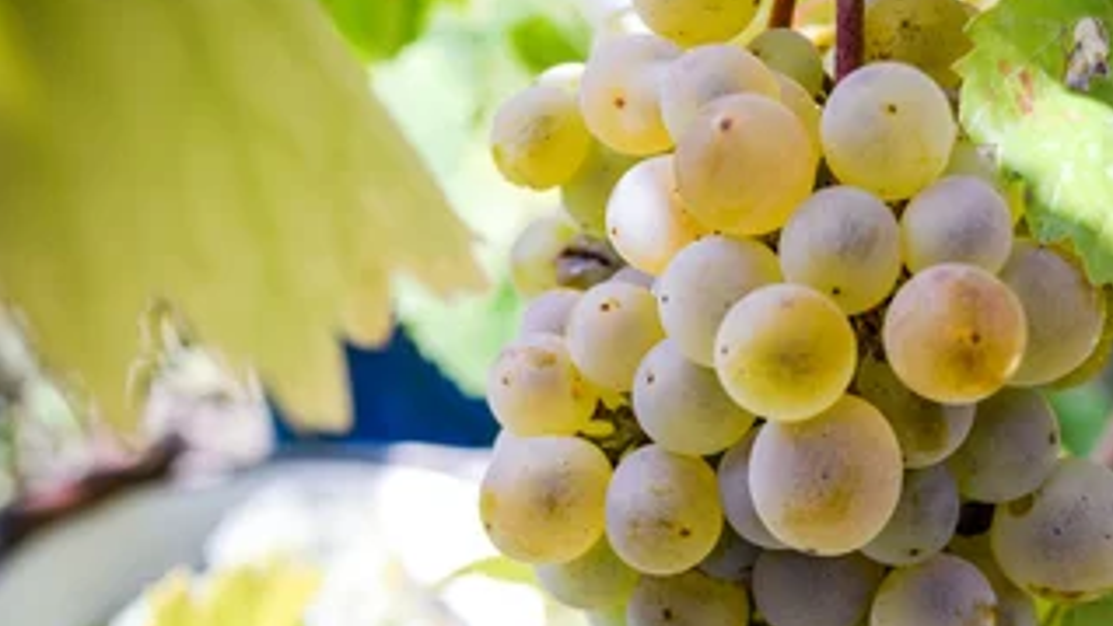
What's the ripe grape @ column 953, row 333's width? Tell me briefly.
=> Just about 14 millimeters.
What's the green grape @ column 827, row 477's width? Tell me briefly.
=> Just about 15 millimeters.
